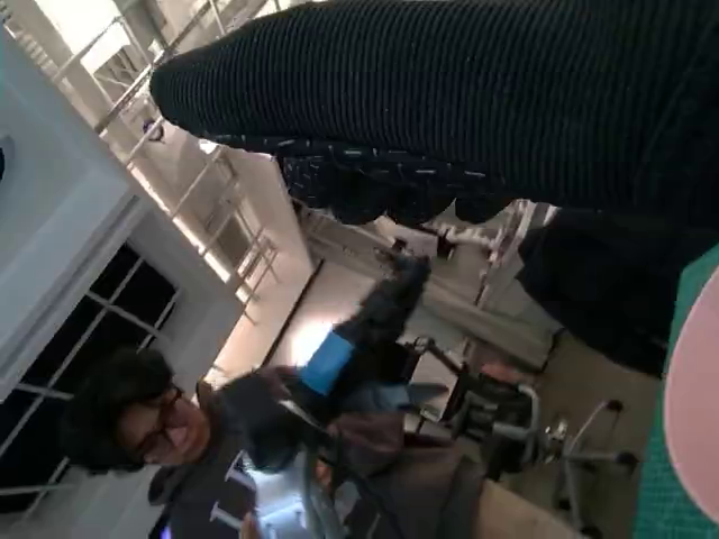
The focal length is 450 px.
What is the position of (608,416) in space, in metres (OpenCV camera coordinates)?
(1.349, 0.797, 2.421)

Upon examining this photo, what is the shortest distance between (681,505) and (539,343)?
3934 millimetres

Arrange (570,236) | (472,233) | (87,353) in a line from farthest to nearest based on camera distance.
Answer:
(472,233) → (87,353) → (570,236)

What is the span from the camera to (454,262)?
4.723 m

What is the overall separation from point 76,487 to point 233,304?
1609 mm

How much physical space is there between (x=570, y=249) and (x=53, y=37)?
2.172 m

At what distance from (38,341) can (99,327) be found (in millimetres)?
988

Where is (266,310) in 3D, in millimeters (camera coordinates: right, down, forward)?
(-972, 450, 4819)

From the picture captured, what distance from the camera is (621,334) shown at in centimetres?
145.7

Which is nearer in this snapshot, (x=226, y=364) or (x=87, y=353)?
(x=87, y=353)

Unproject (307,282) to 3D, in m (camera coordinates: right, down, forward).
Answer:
(-0.547, 0.152, 4.883)

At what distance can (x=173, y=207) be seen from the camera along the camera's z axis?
3.050m

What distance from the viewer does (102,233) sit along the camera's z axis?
203.4 centimetres

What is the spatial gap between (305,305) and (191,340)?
1513 millimetres

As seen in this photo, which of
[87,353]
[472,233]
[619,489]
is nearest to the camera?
[619,489]

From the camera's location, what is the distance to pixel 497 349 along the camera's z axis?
14.088 feet

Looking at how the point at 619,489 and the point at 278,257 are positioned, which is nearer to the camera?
the point at 619,489

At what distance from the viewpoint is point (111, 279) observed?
9.308 ft

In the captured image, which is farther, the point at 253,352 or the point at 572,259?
the point at 253,352

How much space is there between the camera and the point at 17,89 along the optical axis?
1.662 meters

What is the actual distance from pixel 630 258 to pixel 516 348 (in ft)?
10.603

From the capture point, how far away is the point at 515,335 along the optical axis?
4.169 metres

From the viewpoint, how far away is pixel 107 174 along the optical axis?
2051mm
